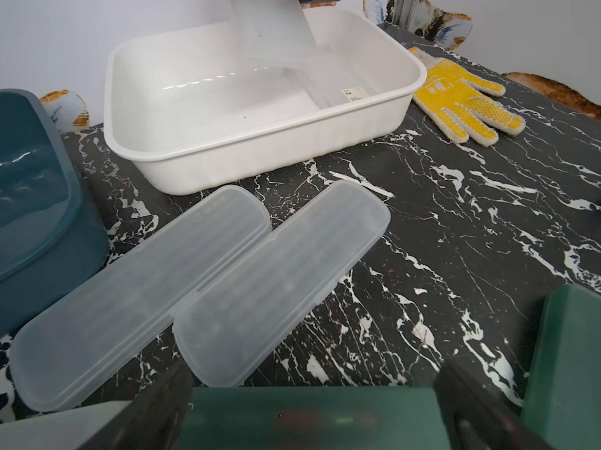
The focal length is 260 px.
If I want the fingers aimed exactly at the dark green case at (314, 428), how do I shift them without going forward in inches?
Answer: 0.0 inches to the left, 3.7 inches down
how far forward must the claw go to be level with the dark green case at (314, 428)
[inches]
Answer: 1.2 inches
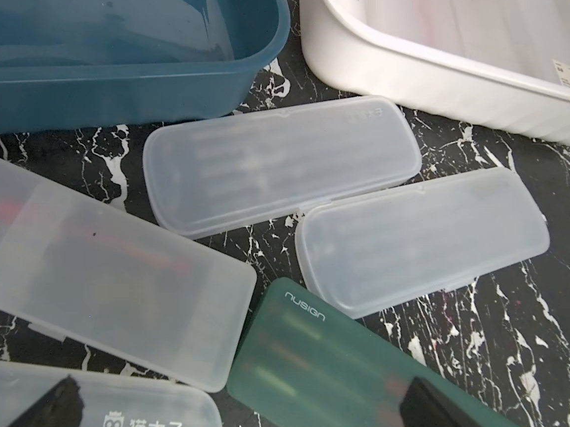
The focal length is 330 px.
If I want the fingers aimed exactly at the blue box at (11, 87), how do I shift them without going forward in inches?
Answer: 4.5 inches to the left, 2.5 inches up
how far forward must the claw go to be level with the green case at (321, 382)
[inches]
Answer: 2.5 inches
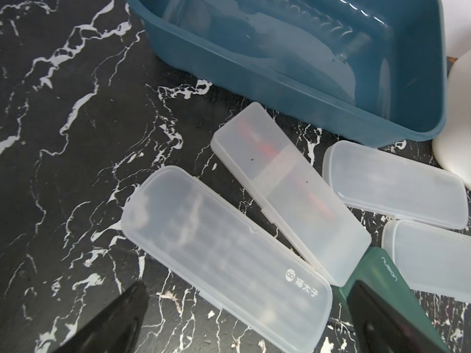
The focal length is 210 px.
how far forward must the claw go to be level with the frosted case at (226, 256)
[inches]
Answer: 3.3 inches
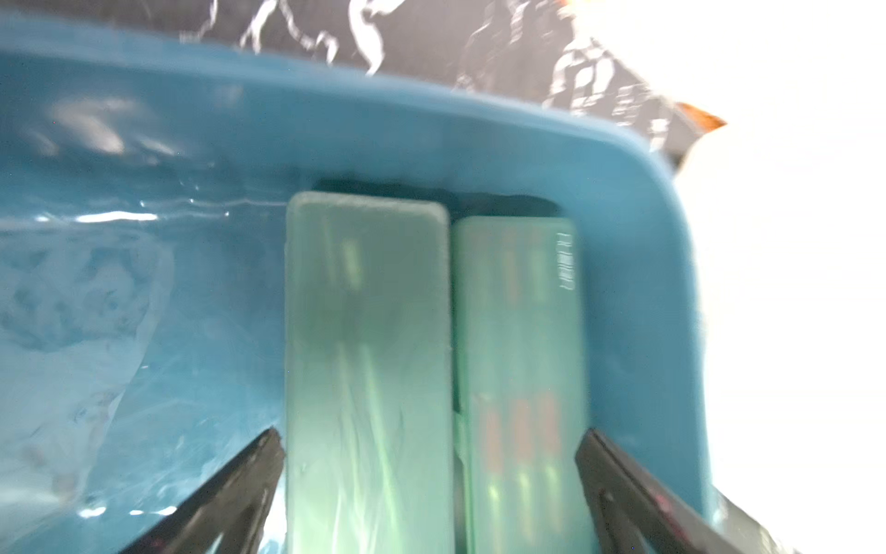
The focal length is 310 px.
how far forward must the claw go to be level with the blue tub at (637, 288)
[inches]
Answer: 2.2 inches
